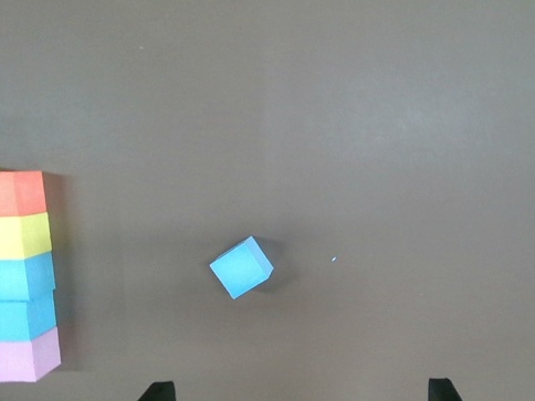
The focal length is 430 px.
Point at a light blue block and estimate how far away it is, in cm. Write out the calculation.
Location: (22, 280)
Opposite edges: (17, 260), (22, 299)
Apparent size = √((22 − 17)² + (299 − 260)²) = 39 px
True size ≈ 5.7 cm
Depth = focal length × true size ÷ apparent size = 430 × 5.7 ÷ 39 = 62.8 cm
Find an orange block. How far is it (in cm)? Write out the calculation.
Location: (8, 193)
Opposite edges: (9, 171), (10, 215)
Apparent size = √((10 − 9)² + (215 − 171)²) = 44 px
True size ≈ 6.0 cm
Depth = focal length × true size ÷ apparent size = 430 × 6.0 ÷ 44 = 58.6 cm
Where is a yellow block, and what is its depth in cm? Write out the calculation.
Location: (4, 238)
Opposite edges: (11, 216), (14, 258)
Apparent size = √((14 − 11)² + (258 − 216)²) = 42 px
True size ≈ 5.9 cm
Depth = focal length × true size ÷ apparent size = 430 × 5.9 ÷ 42 = 60.4 cm
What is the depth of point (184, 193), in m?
0.637
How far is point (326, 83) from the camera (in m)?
0.612
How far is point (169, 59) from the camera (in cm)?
60.7
